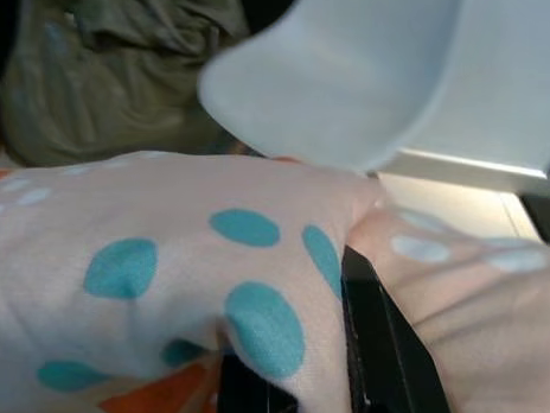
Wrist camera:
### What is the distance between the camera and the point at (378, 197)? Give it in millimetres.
129

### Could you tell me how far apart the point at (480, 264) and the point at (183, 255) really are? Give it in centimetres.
7.4

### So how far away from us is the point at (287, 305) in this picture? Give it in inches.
2.5

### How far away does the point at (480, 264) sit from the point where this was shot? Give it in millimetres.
110

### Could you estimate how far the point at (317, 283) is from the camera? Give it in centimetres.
6.9

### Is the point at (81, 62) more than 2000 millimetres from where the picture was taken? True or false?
false

